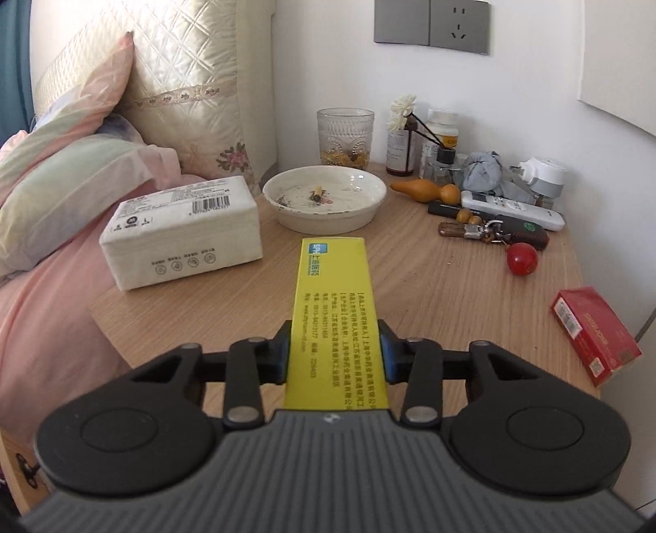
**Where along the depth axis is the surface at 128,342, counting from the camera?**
6.9 inches

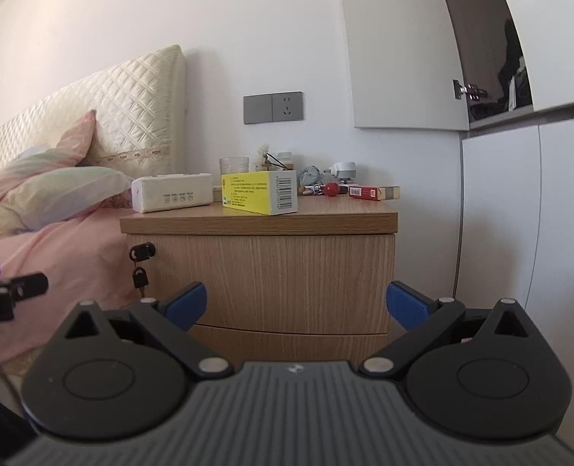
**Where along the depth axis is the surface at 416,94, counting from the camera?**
25.3 inches

